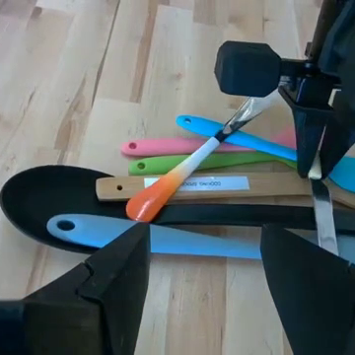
Prompt: Still short of the orange-tipped utensil at pixel (176,183) after the jaws advance 6.5 cm straight ahead?
Response: yep

Prompt: What advance is still needed to bring the fingertips level with the light blue spatula at pixel (167,239) in centimeters?
Response: about 11.8 cm

Prompt: Please say if the orange-tipped utensil at pixel (176,183) is on the left or right of the tool.
Response: left

Prompt: Up or down, going by the wrist camera, to point the end effector at the light blue spatula at pixel (167,239)?
Response: down

